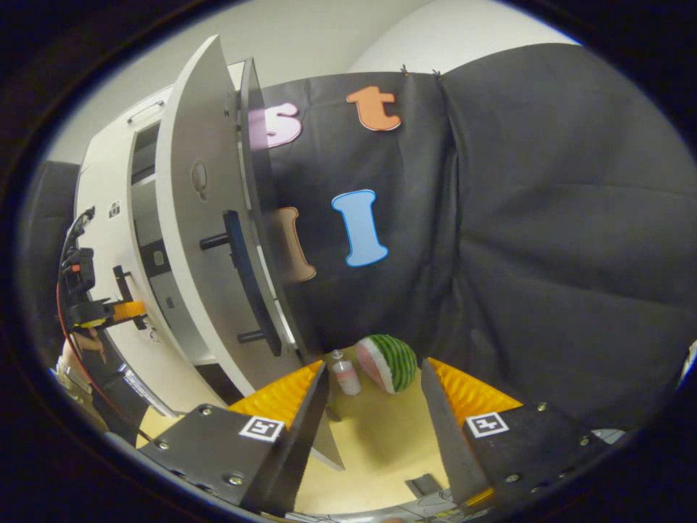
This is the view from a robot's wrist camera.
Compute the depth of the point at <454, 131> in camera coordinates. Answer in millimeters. 660 millimeters
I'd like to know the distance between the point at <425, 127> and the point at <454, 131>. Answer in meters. 0.112 meters
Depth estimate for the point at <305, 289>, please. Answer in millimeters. 716 millimeters
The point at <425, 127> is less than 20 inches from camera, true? No
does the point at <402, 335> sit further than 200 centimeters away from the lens No
